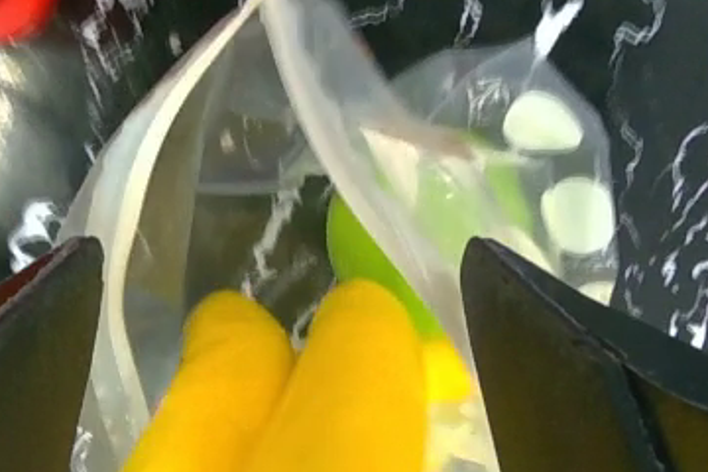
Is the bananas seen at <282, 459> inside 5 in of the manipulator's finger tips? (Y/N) Y
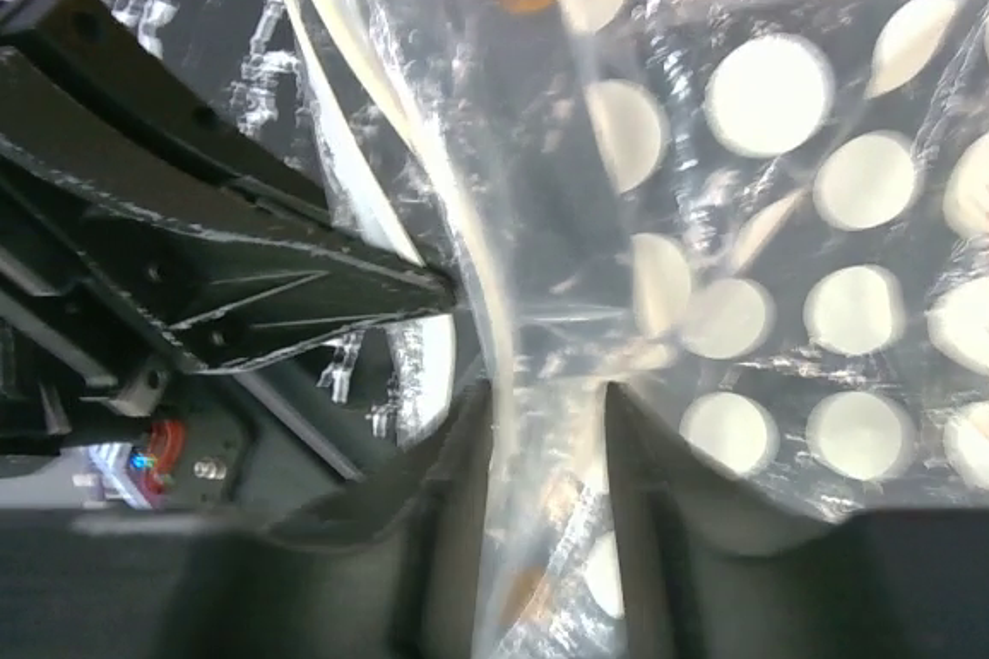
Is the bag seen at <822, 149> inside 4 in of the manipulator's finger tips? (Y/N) N
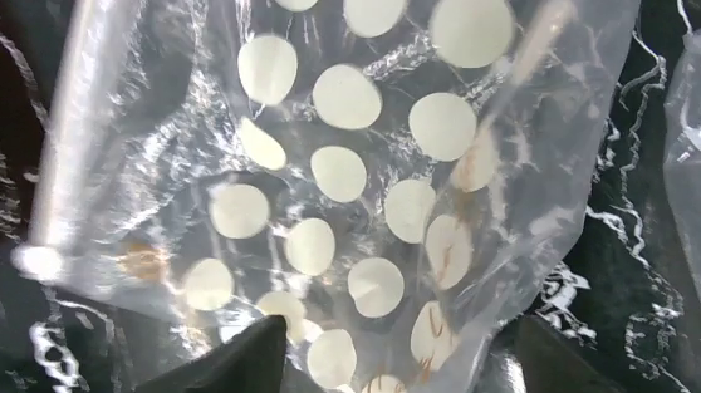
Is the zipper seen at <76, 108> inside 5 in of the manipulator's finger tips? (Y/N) N
